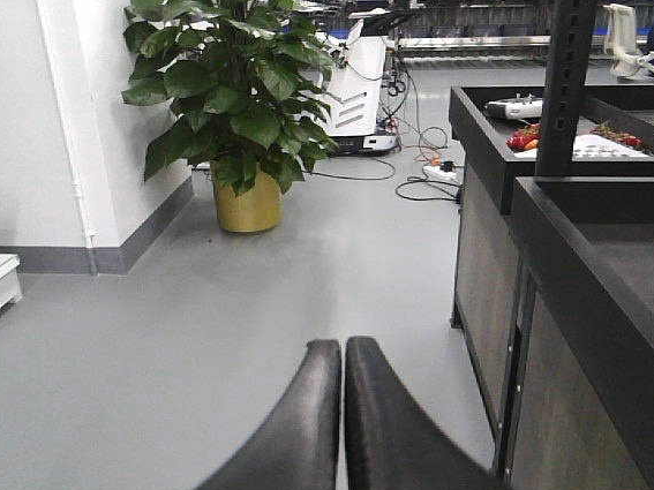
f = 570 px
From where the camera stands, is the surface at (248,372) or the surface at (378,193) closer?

the surface at (248,372)

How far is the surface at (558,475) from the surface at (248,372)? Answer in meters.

1.01 m

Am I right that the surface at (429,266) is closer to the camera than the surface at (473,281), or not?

no

